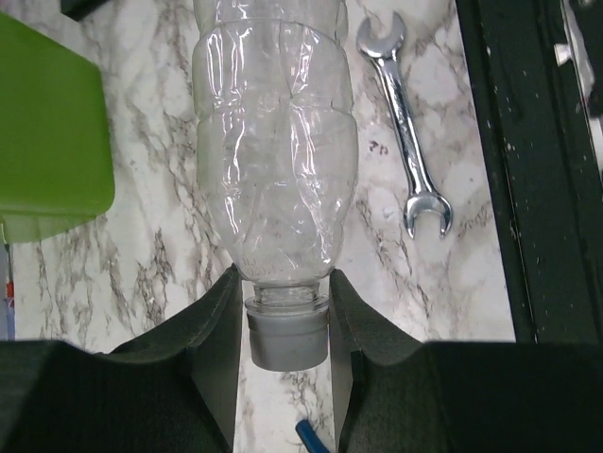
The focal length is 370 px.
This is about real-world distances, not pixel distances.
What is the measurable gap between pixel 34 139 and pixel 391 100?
0.398m

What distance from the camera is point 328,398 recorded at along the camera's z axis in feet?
1.189

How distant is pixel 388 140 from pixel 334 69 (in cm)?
23.8

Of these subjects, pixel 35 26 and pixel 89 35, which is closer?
pixel 89 35

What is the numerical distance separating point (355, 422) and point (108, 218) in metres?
0.524

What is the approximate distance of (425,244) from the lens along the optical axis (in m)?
0.334

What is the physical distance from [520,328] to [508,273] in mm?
45

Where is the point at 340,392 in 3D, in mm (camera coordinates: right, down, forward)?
(11, 46, 102)

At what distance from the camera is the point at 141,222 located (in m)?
0.485

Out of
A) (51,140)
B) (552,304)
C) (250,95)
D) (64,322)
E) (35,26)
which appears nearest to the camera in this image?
(250,95)

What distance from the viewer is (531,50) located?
308 mm

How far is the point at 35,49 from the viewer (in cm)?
45.4

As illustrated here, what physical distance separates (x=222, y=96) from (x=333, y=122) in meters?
0.039

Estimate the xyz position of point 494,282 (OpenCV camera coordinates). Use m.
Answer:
(0.163, 0.047, 0.308)

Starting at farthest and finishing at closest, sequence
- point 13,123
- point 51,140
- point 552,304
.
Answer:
point 51,140 > point 13,123 > point 552,304

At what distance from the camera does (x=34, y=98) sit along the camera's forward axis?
435 mm

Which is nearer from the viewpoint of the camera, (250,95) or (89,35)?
(250,95)

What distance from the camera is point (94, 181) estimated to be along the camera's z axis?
1.588ft

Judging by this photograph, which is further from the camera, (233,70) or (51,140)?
(51,140)

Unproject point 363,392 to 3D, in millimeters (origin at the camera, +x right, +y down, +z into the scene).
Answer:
(10, 28, 62)

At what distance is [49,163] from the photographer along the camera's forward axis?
43.3cm

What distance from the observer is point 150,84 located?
1.622 feet

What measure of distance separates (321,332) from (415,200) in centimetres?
23.1
